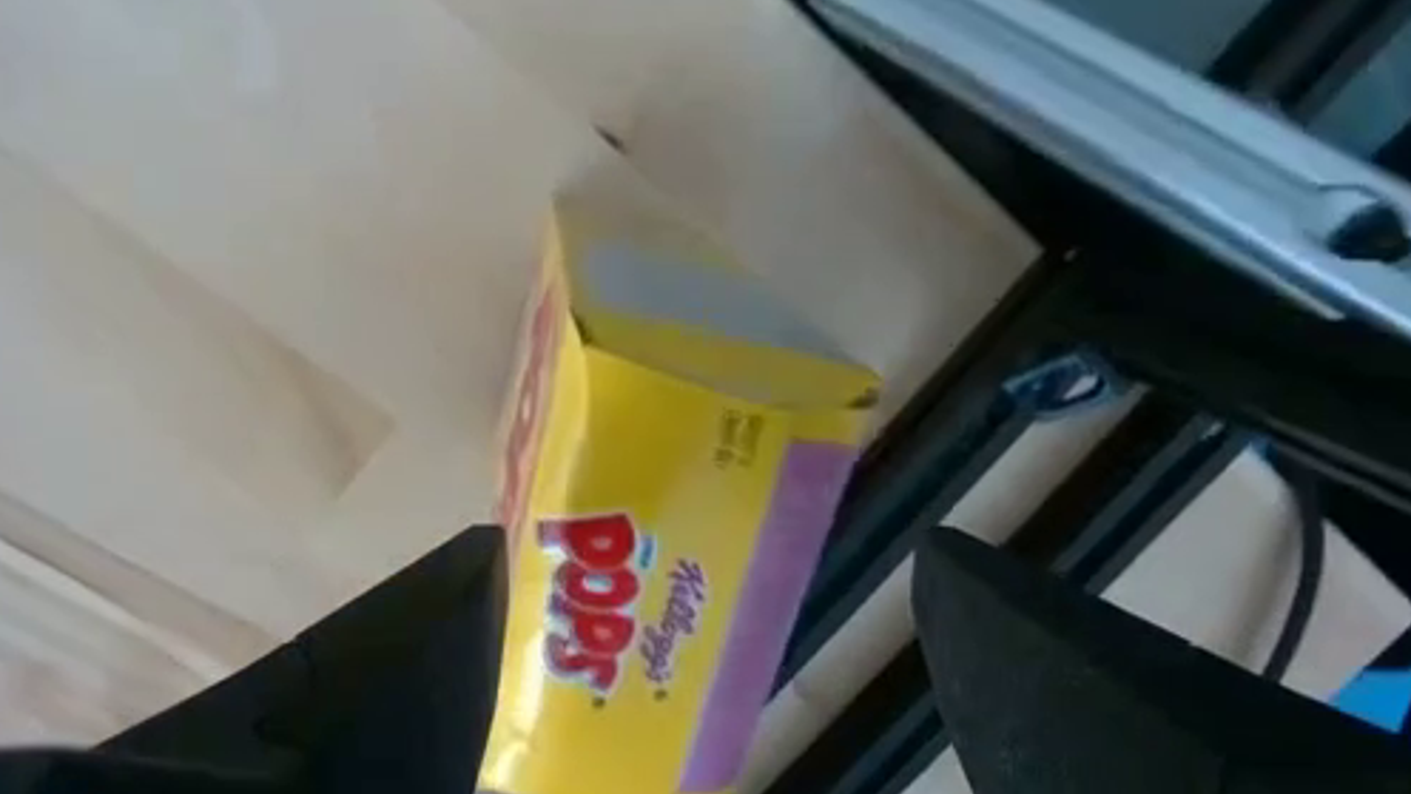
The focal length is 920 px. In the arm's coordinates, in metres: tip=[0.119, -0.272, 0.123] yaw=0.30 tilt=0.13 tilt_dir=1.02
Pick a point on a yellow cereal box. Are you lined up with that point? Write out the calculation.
Yellow cereal box: at (687, 414)
Spot straight below the gripper: (711, 537)
Offset right in the image ≈ -0.003 m
Offset up in the image ≈ 0.017 m
Image right, in the arm's axes = (cos(yaw), sin(yaw)) = (cos(0.30), sin(0.30)) = (0.955, 0.296)
Image up, in the arm's axes = (-sin(yaw), cos(yaw)) = (-0.296, 0.955)
Move = offset right × image right + offset up × image up = -0.003 × (0.955, 0.296) + 0.017 × (-0.296, 0.955) = (-0.008, 0.015) m
Goal = tip + move = (0.119, -0.272) + (-0.008, 0.015) = (0.111, -0.257) m
Length of the move = √((-0.008)² + 0.015²) = 0.017 m
Lined up (within 0.02 m)? 0.017 < 0.02, so yes
